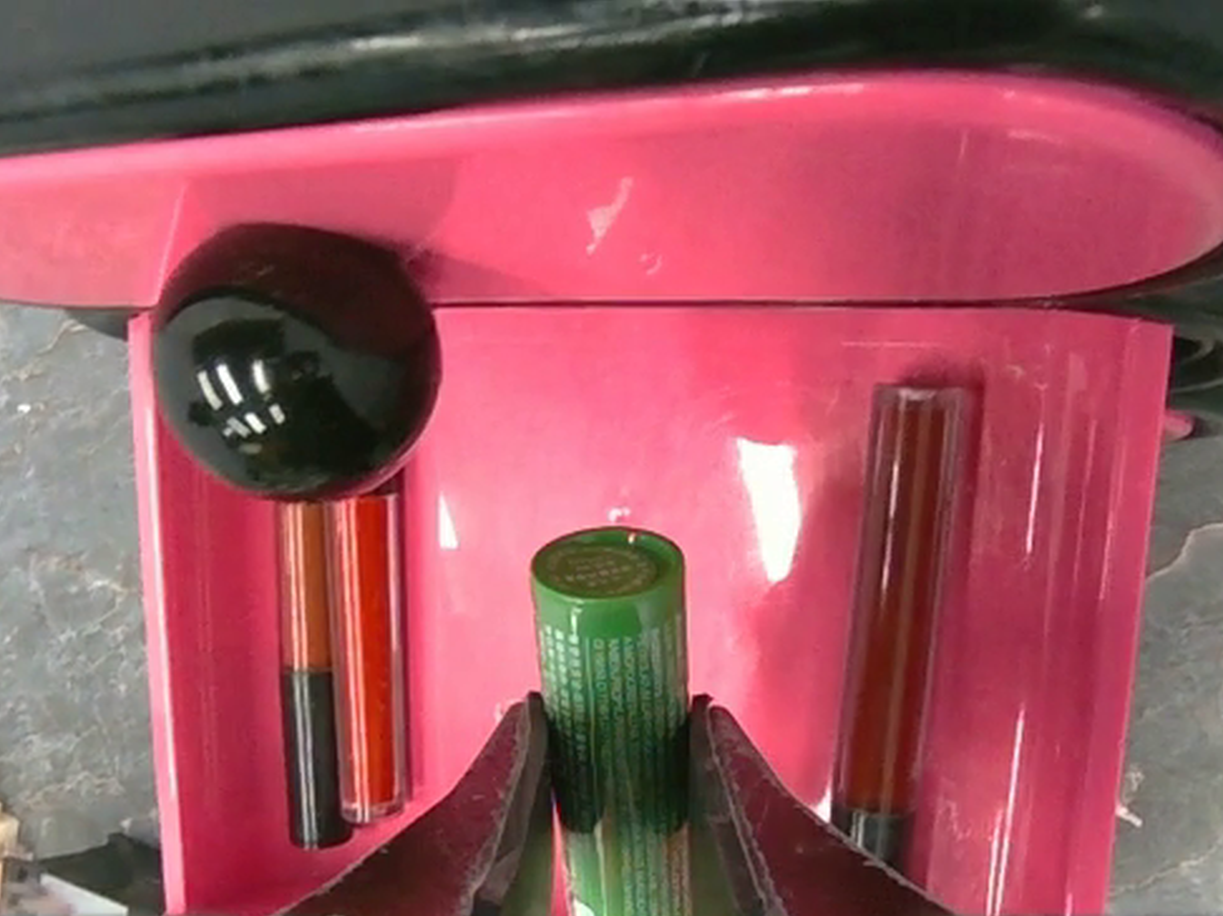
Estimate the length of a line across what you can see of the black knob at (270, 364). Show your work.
Real size ≈ 2.9 cm
Endpoints: (154, 364), (436, 364)
Apparent size = 436 - 154 = 282 px
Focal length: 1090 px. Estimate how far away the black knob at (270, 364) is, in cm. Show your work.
Depth = focal length * real size / apparent size = 1090 * 2.9 / 282 = 11.2 cm
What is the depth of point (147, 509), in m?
0.20
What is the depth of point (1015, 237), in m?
0.09
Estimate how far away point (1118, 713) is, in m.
0.14
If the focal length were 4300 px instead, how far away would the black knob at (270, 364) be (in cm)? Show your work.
Depth = focal length * real size / apparent size = 4300 * 2.9 / 282 = 44.2 cm
